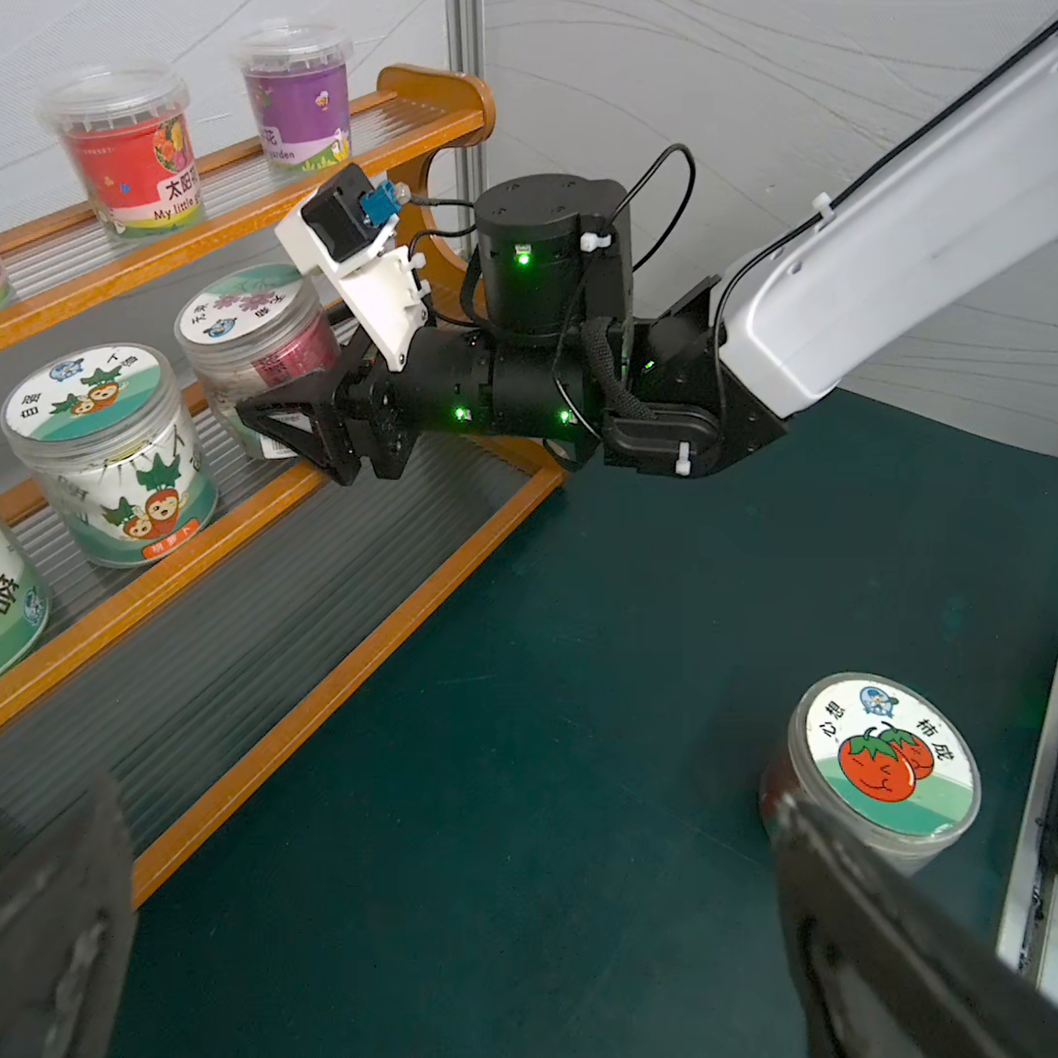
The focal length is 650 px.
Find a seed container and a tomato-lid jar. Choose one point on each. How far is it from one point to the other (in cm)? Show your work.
Seed container: pixel (256, 329), depth ≈ 34.7 cm
Tomato-lid jar: pixel (878, 763), depth ≈ 32.8 cm
Offset across the image ≈ 38.1 cm
Depth offset = 34.7 − 32.8 = 1.9 cm
Total distance = √(offset across the image² + depth offset²) = √(38.1² + 1.9²) = 38.1 cm
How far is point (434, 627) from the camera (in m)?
0.503
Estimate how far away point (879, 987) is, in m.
0.074
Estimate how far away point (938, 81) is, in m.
0.536
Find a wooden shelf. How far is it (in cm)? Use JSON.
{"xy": [438, 89], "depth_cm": 45.3}
